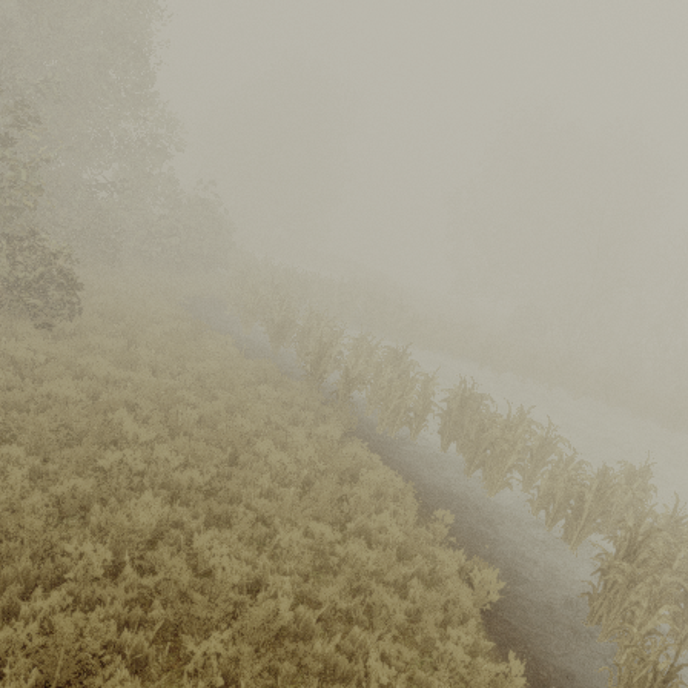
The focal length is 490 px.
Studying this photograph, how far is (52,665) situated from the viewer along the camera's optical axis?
4396mm

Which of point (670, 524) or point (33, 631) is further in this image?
point (670, 524)

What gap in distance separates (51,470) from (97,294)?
10.7m

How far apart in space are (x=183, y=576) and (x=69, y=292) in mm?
9812

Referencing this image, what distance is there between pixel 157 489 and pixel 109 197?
55.0ft

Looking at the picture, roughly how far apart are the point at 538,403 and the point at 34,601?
803 inches

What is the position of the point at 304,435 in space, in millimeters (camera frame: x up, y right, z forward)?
(-1980, -828, 10337)

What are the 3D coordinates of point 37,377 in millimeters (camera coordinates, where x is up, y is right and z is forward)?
(-710, -6159, 10029)

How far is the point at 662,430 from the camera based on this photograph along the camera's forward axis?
75.7 ft

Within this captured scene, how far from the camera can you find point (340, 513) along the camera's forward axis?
27.0ft

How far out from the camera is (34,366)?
1034cm

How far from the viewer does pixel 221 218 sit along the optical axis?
1108 inches

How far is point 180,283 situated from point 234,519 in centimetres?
1670

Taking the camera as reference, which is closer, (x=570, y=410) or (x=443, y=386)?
(x=443, y=386)

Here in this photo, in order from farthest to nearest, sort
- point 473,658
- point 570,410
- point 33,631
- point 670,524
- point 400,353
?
point 570,410 → point 400,353 → point 670,524 → point 473,658 → point 33,631

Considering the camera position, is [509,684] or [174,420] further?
[174,420]

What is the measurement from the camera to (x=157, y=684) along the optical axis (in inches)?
175

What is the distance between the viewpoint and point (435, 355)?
24.9 meters

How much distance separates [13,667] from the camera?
169 inches

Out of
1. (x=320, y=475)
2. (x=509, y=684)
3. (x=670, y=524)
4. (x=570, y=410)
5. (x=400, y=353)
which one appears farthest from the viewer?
(x=570, y=410)

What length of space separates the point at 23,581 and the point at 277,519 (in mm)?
3299
